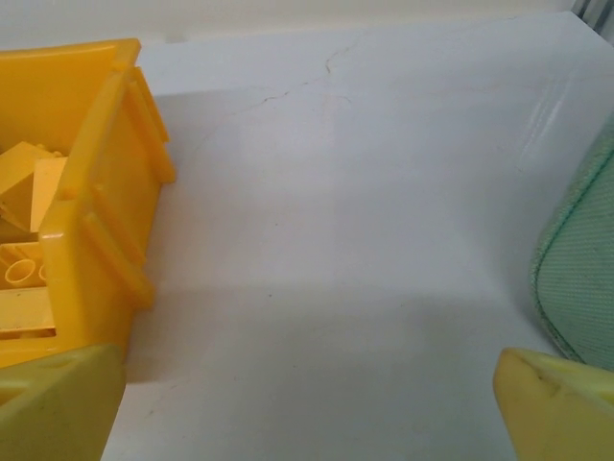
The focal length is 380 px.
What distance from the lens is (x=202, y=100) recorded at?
0.30 meters

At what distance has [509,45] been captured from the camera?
0.33 m

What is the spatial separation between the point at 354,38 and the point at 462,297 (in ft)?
0.91

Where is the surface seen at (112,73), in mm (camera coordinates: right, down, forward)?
(-92, -75, 180)

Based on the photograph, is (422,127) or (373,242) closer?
(373,242)

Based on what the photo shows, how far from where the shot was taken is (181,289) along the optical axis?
192 millimetres

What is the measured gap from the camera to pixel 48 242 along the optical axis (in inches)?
4.64

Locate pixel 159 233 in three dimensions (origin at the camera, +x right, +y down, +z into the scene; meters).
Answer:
(-0.084, 0.002, 0.217)

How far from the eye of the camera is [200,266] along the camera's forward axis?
200mm

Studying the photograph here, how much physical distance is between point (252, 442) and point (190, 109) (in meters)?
0.24

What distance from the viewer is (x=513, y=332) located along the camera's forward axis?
166 mm

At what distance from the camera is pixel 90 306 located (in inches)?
5.24

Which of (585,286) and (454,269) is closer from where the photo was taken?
(585,286)

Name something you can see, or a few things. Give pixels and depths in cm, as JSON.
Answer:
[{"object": "mint-green case", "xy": [576, 269], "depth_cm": 14.0}, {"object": "yellow bin", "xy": [106, 192], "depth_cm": 14.8}]

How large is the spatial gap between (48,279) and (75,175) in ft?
0.13

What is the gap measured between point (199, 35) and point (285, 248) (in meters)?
0.31

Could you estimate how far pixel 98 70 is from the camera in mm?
203
